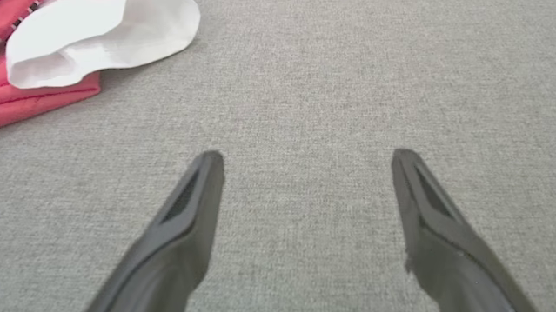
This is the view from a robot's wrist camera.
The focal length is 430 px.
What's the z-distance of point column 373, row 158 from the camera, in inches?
7.2 inches

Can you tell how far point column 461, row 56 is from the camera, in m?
0.233 metres

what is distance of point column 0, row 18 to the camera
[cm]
25.7 centimetres

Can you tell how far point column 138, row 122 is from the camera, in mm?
214 millimetres

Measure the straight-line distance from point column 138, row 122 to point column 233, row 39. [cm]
9.0 centimetres

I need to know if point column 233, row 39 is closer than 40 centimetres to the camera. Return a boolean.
true

